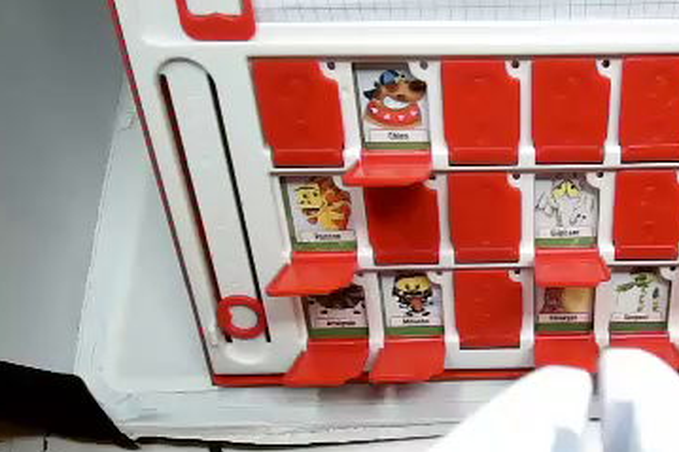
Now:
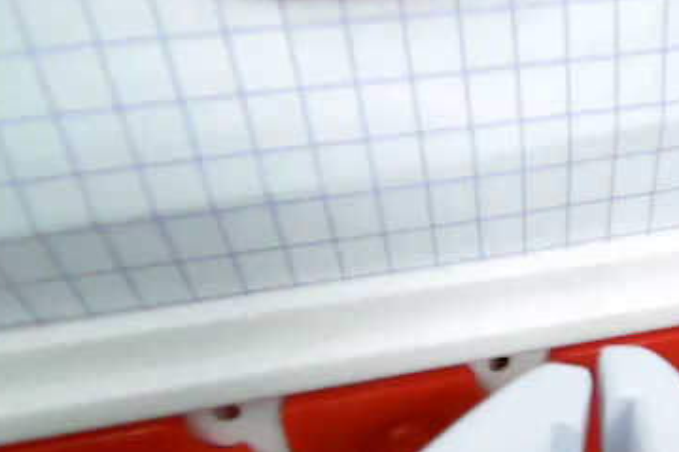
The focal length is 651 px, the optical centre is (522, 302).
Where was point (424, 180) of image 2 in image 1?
out of view
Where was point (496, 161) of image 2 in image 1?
out of view
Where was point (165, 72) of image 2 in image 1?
out of view
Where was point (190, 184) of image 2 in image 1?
out of view
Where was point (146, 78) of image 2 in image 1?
out of view
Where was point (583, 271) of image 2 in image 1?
out of view
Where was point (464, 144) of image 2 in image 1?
out of view
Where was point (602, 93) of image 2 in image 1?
out of view
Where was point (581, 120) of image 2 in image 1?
out of view
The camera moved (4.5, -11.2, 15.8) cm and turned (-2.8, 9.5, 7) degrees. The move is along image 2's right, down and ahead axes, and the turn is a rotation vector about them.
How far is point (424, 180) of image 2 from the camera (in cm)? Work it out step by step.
In image 1: out of view, so can't triangulate
Estimated depth ≈ 6.6 cm
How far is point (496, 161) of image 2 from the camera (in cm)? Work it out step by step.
In image 1: out of view, so can't triangulate
Estimated depth ≈ 6.7 cm
